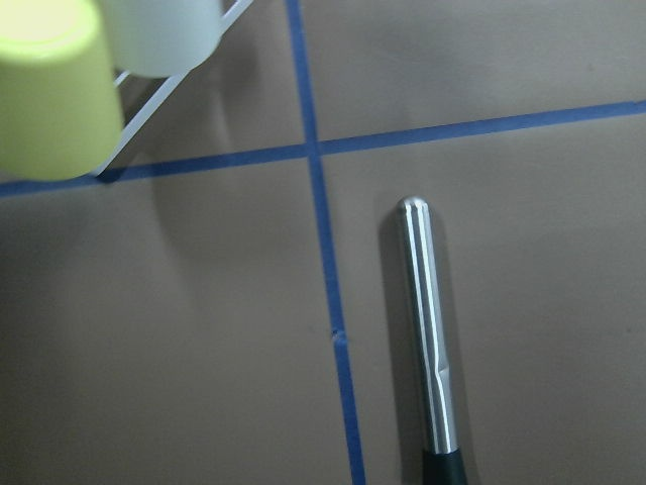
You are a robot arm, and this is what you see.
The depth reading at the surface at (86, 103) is 20.9 cm.
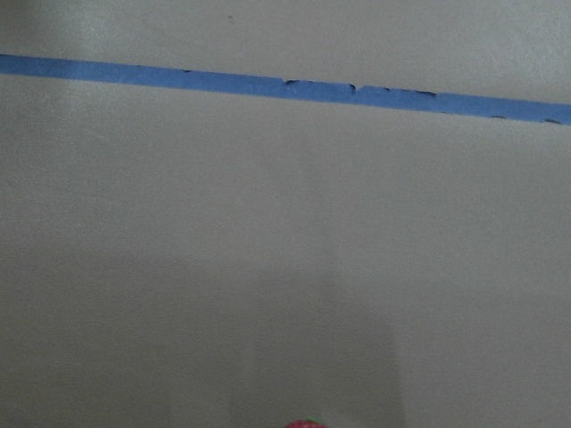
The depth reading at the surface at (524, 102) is 18.5 cm.
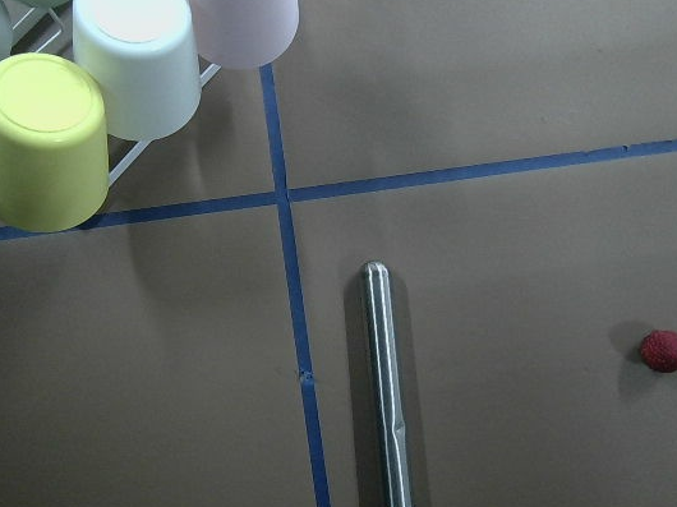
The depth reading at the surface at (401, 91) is 45.0 cm.
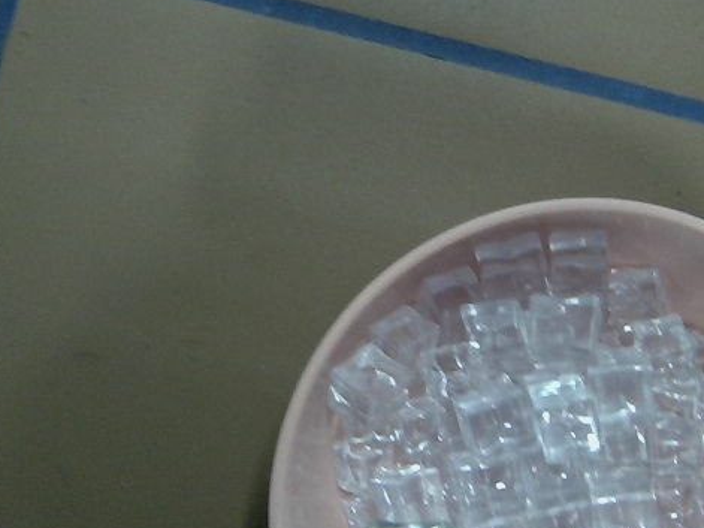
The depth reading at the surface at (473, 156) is 32.0 cm.
